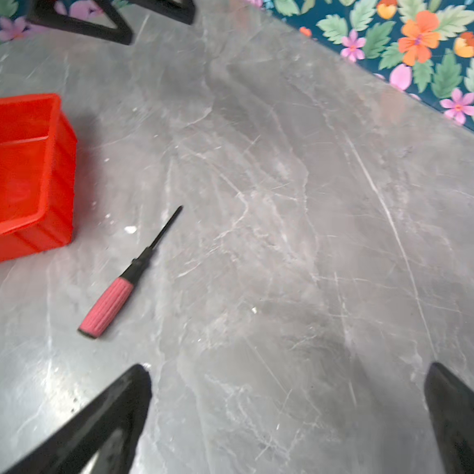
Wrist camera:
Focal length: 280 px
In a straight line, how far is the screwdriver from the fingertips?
About 0.271 m from the screwdriver.
